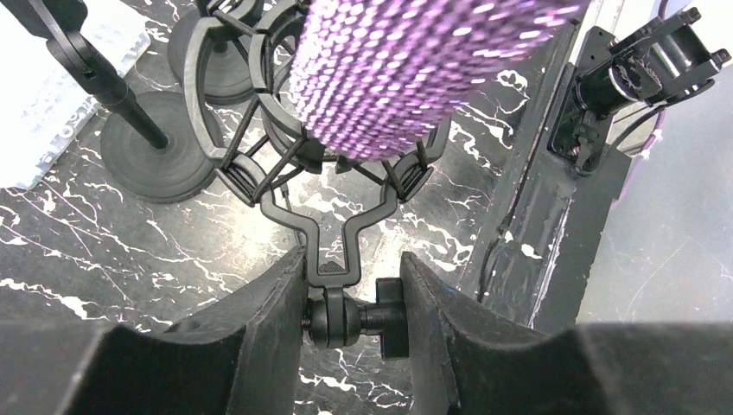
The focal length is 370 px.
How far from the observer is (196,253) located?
0.375 m

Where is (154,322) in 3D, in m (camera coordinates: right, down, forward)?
(-0.199, 0.107, 0.359)

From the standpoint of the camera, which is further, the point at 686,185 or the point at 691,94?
the point at 686,185

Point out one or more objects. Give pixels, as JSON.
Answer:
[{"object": "black shock mount", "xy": [251, 165]}]

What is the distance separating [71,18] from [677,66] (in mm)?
485

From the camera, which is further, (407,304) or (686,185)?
(686,185)

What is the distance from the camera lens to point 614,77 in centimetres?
41.5

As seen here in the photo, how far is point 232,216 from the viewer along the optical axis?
0.387 metres

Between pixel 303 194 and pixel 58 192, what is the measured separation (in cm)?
23.7

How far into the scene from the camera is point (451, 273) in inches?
16.68

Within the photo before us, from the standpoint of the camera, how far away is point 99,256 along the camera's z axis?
35.8cm

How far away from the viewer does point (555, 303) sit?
0.440 meters

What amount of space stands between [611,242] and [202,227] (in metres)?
0.487

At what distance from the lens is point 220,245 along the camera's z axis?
38.1 centimetres

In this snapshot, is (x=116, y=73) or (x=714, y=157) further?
(x=714, y=157)

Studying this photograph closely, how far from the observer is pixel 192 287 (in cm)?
37.0

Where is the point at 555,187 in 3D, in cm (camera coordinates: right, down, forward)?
(24.5, -3.0, 46.5)

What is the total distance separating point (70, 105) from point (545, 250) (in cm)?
53.5
